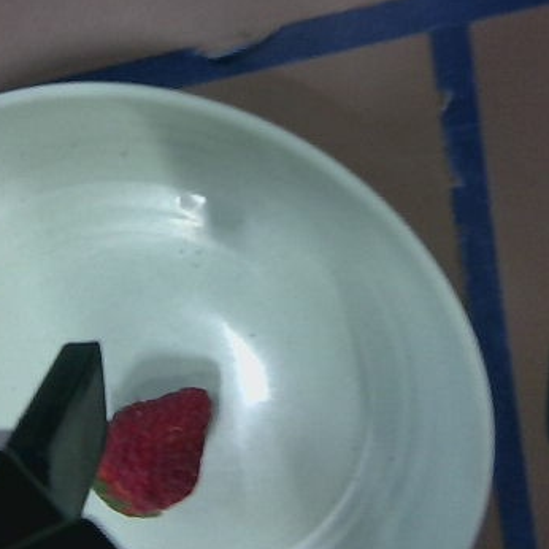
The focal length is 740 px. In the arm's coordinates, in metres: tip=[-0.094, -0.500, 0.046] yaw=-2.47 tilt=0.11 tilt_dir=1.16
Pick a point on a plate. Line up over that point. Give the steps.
Plate: at (157, 224)
Spot straight below the gripper: (332, 292)
Offset right in the picture ≈ -0.046 m
Offset up in the picture ≈ 0.018 m
Picture right, in the arm's axes = (cos(yaw), sin(yaw)) = (cos(-2.47), sin(-2.47)) = (-0.783, -0.622)
Picture up, in the arm's axes = (-sin(yaw), cos(yaw)) = (0.622, -0.783)
Move = offset right × picture right + offset up × picture up = -0.046 × (-0.783, -0.622) + 0.018 × (0.622, -0.783) = (0.047, 0.015) m
Target = tip + move = (-0.094, -0.500) + (0.047, 0.015) = (-0.047, -0.485) m
Distance to move = √(0.047² + 0.015²) = 0.049 m
Lined up already (within 0.02 m)? 0.049 ≥ 0.02, so no
